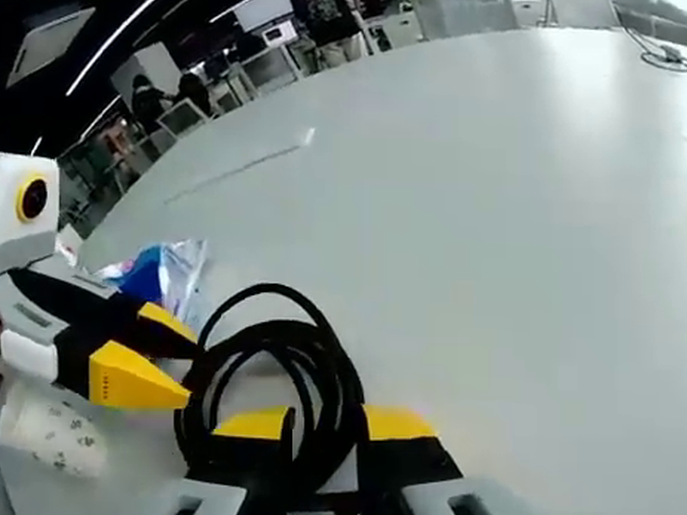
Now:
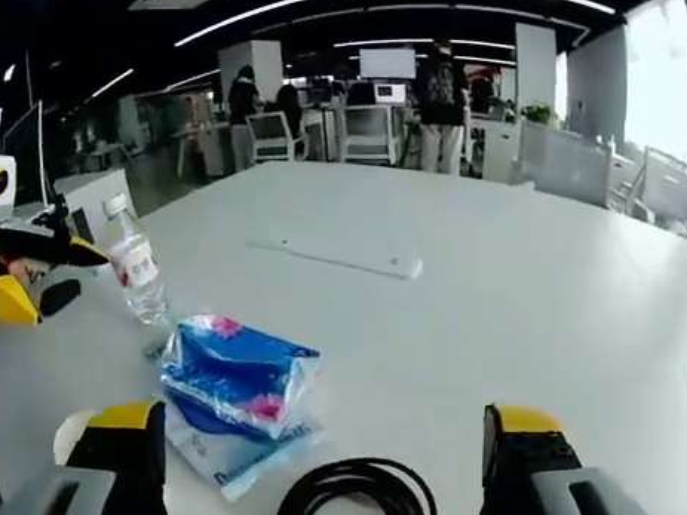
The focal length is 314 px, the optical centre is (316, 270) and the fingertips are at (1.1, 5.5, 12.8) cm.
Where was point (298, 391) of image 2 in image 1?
[187, 278]
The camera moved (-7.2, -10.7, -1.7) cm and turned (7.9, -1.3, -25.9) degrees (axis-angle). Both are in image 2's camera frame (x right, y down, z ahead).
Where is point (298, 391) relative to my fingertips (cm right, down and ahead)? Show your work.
In image 1: (187, 278)
Lens distortion: small
Without the rotation = (187, 278) rotated by (-7.9, 1.3, 25.9) degrees = (195, 264)
Shift in y = 264 − 391 = -127 px
Pixels from centre = 264 − 270 = -6 px
Depth = (focal length × move down − pixels from centre × move ahead) ÷ shift = (314 × (-10.7) − (-6) × (-1.7)) ÷ (-127) = (-3359.8 − 10.2) ÷ (-127) = -3370 ÷ (-127) = 26.5 cm
Right of the camera ≈ -1.5 cm
Down from the camera ≈ 10.8 cm
From the fingertips = (right, down, depth) − fingertips = (-1.5, 10.8, 26.5) − (1.1, 5.5, 12.8) = (-2.6, 5.3, 13.7) cm
Between the fingers? no
